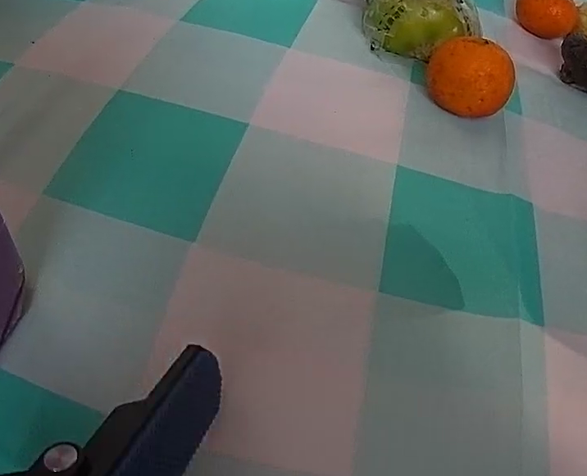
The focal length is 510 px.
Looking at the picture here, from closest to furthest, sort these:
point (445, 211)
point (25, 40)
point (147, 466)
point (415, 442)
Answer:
1. point (147, 466)
2. point (415, 442)
3. point (445, 211)
4. point (25, 40)

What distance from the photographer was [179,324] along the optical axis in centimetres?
13.5

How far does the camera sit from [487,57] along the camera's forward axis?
18.7 centimetres

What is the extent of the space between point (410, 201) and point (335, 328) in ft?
0.19

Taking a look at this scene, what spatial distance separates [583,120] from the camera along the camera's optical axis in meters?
0.23

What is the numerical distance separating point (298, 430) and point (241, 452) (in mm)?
16

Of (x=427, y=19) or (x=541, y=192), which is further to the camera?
(x=427, y=19)

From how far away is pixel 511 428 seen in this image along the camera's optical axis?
12.6 cm

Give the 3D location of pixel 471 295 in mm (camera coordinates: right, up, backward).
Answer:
(56, -19, -152)

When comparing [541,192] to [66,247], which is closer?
[66,247]

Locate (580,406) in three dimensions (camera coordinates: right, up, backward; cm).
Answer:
(8.4, -5.4, -13.1)

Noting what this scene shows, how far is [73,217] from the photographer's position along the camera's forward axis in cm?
15.0

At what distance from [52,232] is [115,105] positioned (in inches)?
2.35

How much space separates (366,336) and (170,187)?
0.08 meters

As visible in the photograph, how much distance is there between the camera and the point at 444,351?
13.9cm

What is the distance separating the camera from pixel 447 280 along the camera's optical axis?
0.15 m

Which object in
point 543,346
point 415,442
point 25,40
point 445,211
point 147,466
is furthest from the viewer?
point 25,40

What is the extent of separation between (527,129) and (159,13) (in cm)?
18.5

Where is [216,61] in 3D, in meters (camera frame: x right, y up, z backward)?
(-0.036, 0.073, -0.206)

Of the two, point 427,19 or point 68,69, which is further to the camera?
point 427,19

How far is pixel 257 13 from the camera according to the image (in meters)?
0.23

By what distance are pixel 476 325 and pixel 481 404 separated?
0.03m

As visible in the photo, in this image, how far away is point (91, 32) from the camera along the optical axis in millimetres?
208
